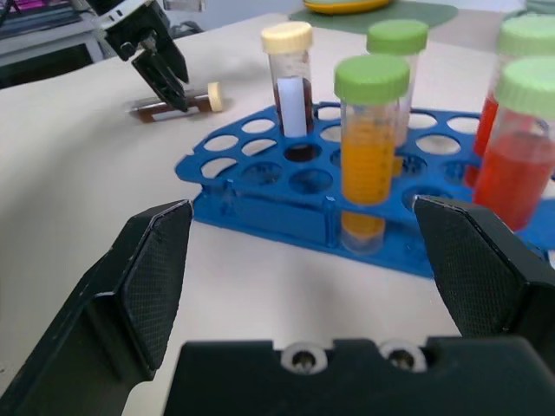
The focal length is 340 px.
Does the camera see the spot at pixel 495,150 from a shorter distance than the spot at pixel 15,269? Yes
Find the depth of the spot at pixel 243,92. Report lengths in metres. 0.443 metres
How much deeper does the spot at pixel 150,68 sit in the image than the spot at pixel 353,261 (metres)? 0.138 metres
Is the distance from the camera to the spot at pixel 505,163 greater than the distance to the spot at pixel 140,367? Yes
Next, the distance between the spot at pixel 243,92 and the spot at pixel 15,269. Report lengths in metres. 0.313 metres
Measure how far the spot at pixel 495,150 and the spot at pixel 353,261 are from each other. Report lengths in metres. 0.101 metres
